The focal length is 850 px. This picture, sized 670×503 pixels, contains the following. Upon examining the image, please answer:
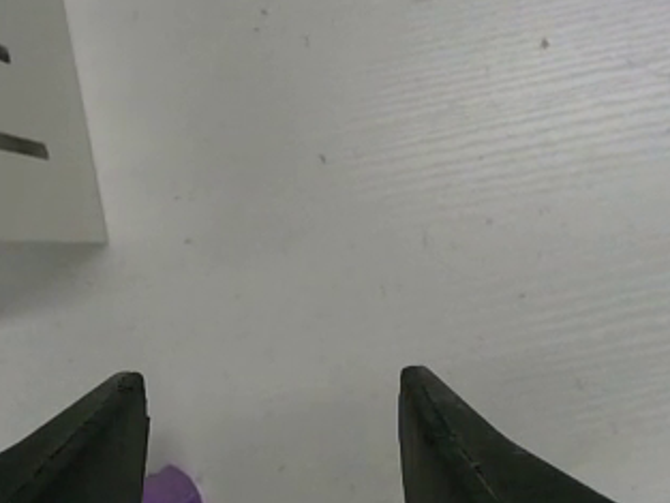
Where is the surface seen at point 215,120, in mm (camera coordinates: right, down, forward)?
(-46, -49, 321)

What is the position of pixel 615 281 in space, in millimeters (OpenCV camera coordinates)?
(97, 11, 297)

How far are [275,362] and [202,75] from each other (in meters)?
0.11

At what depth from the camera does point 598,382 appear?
298mm

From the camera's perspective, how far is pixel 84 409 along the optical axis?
0.12 m

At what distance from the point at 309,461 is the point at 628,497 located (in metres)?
0.11

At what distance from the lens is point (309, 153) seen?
31.5 centimetres

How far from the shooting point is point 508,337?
0.30 meters

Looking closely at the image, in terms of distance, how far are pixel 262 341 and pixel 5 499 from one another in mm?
232

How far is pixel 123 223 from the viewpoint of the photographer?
32.8cm

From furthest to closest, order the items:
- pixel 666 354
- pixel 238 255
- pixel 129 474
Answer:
pixel 238 255
pixel 666 354
pixel 129 474

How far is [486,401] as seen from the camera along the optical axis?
304mm

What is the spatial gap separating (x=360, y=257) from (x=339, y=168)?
0.03 meters

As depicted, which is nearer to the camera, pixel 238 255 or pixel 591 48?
pixel 591 48

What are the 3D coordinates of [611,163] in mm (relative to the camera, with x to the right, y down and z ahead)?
(95, -30, 297)

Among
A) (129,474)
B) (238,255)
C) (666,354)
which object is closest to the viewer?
(129,474)

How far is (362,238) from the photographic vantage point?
0.31 meters

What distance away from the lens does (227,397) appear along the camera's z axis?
32.1 centimetres

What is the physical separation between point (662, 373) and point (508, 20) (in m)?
0.13

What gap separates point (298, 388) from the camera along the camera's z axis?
1.038 ft

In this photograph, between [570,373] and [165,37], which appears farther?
[165,37]

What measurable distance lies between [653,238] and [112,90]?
207 millimetres

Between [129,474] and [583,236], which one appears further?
[583,236]
